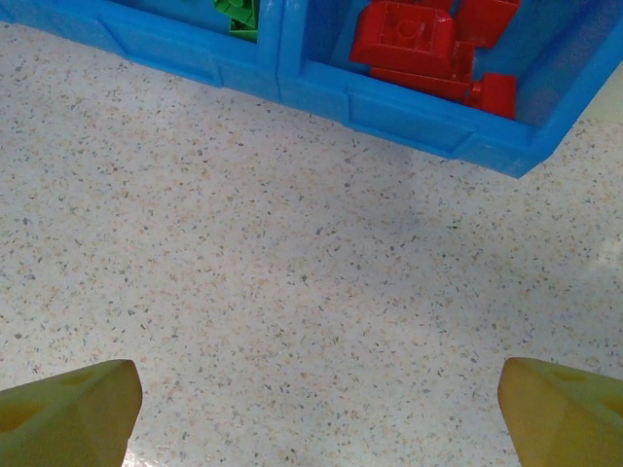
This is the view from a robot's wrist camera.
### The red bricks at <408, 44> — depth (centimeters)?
Roughly 22.4 cm.

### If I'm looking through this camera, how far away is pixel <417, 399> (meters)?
About 0.223 m.

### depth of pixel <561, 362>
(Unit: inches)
Approximately 8.9 in.

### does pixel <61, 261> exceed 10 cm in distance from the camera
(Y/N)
Y

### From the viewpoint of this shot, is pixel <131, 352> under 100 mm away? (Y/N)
N

